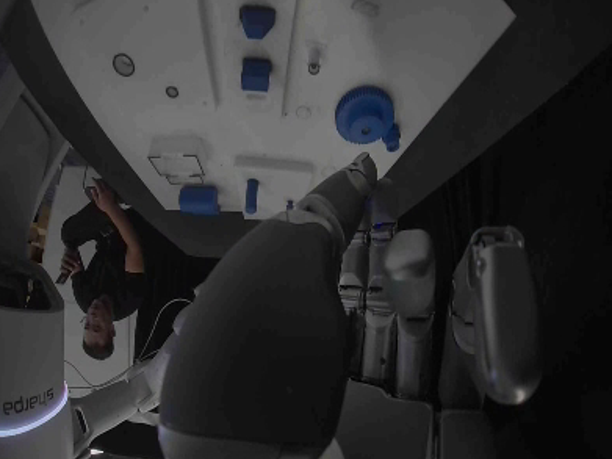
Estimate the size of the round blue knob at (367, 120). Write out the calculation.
Actual span: about 4.9 cm
Edge pixels: (367, 85), (367, 143)
Apparent span = 143 - 85 = 58 px
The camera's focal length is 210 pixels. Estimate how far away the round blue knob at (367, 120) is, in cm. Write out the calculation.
Distance from the camera = focal length * actual span / apparent span = 210 * 4.9 / 58 = 17.7 cm
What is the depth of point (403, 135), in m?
0.227
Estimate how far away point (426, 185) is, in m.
0.328
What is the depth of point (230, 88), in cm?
15.7
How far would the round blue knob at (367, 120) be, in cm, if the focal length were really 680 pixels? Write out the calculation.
Distance from the camera = focal length * actual span / apparent span = 680 * 4.9 / 58 = 57.4 cm
